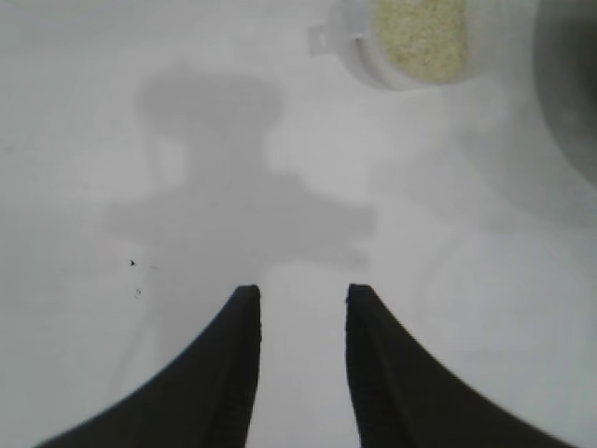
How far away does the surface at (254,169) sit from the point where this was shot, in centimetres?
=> Roughly 31.0 cm.
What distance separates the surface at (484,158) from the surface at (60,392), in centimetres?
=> About 32.4 cm, straight-line.
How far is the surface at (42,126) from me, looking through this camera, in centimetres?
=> Roughly 30.2 cm.
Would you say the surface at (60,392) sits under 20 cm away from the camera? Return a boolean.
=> False
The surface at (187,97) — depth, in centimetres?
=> The depth is 30.2 cm.
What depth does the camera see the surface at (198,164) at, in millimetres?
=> That's 308 mm.
